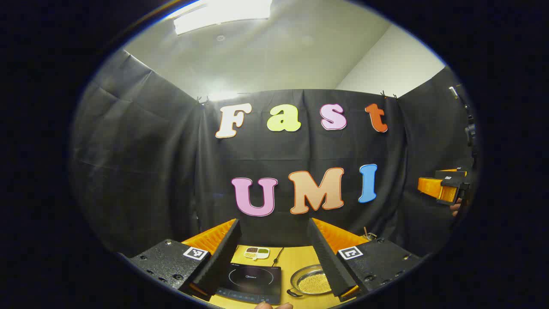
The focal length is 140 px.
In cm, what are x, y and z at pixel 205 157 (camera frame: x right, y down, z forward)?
(-52.9, 1.2, 94.9)

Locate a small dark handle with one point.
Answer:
(292, 293)

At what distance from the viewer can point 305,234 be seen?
0.760 metres

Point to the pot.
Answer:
(310, 280)

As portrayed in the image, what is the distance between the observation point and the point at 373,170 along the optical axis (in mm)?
755

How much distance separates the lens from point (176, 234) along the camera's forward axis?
1.868 ft

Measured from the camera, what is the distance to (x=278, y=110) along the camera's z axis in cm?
94.2

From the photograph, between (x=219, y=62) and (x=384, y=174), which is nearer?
(x=384, y=174)

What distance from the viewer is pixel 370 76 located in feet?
3.161

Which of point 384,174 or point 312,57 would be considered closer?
point 384,174

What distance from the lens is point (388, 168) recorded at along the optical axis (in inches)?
29.02

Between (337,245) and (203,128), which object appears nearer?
(337,245)

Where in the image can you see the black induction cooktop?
(253, 279)

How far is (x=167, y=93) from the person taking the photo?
66.3 centimetres

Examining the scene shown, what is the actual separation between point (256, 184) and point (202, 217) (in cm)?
55.9

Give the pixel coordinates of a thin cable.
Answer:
(276, 259)

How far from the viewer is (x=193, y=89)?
2042 millimetres

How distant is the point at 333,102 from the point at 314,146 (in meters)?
0.436

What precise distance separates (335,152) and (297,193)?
0.374 m

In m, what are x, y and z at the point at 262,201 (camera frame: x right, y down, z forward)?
(-0.077, 0.328, 0.831)

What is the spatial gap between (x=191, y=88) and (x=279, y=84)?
1.689 metres

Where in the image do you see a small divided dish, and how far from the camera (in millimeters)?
[256, 252], 690 millimeters
